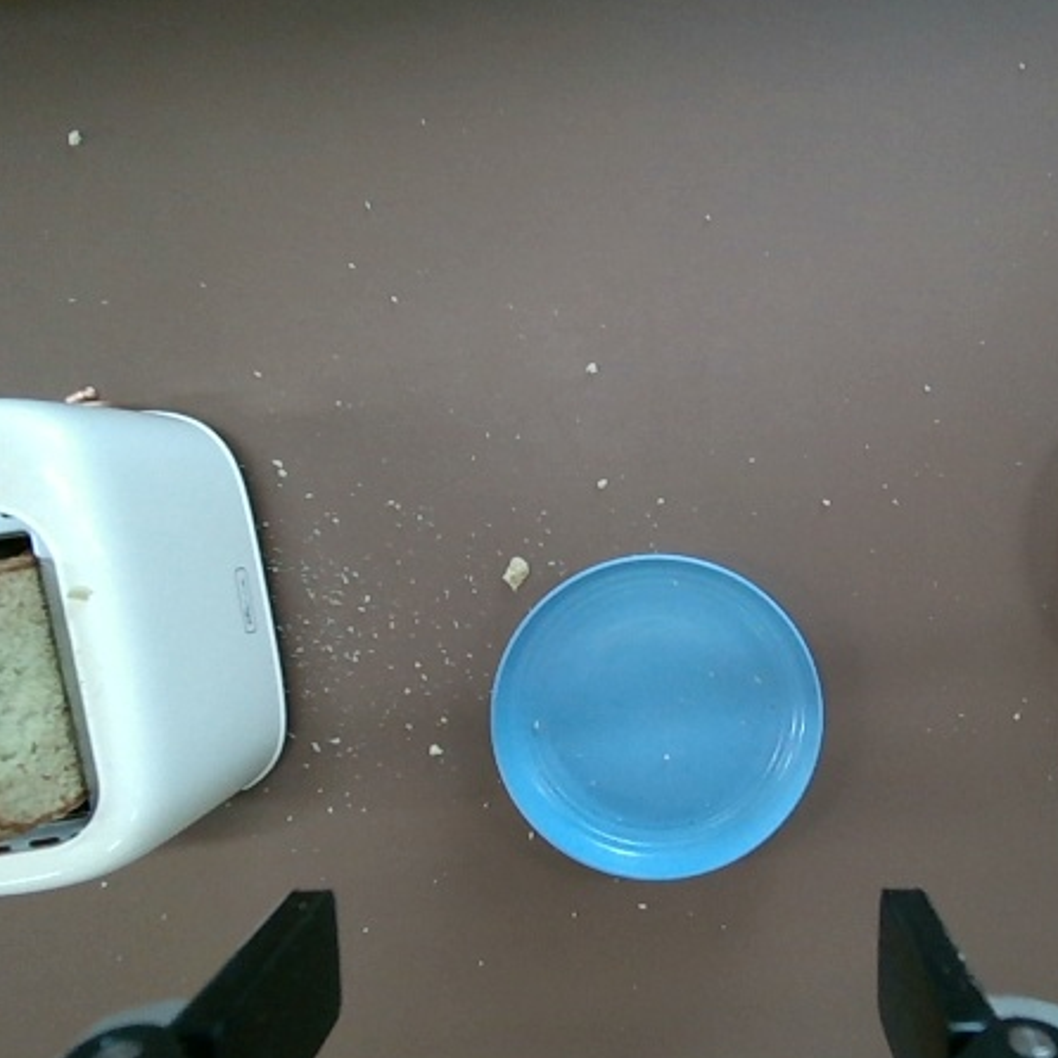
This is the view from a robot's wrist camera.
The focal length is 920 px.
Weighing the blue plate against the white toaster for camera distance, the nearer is the white toaster.
